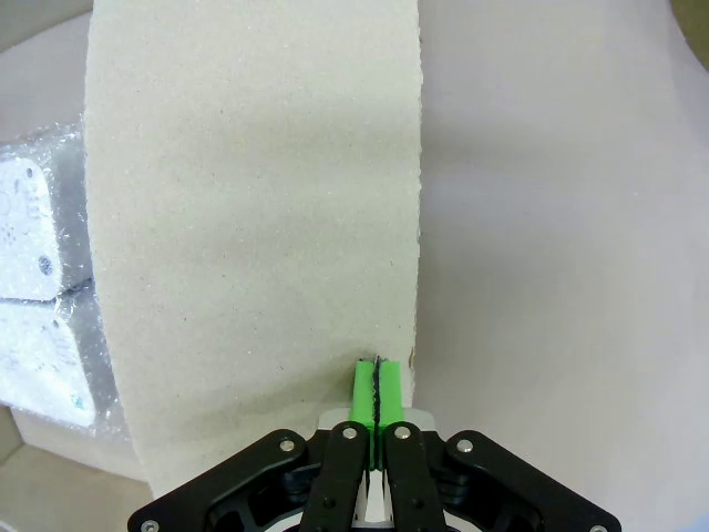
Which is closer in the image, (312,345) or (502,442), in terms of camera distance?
(312,345)

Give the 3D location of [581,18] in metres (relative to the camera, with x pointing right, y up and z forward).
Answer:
(0.123, 0.140, 0.161)

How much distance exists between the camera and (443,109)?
181mm

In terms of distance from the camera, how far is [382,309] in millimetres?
138

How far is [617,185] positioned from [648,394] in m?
0.14

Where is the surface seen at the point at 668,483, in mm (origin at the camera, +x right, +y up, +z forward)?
(267, -178, 230)

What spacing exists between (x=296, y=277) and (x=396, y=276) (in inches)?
1.32

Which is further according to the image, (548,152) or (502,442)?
(502,442)

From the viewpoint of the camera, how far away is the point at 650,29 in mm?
156

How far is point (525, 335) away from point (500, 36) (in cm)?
16.0

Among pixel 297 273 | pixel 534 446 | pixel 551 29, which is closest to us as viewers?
pixel 297 273

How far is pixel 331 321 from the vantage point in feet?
0.45

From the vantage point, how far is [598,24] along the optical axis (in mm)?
161

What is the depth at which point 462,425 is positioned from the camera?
8.72 inches

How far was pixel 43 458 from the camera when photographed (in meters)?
0.25

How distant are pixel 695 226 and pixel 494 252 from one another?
142mm

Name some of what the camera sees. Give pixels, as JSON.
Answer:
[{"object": "wrapped clocks", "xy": [39, 278]}]

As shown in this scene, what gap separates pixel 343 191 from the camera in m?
0.13
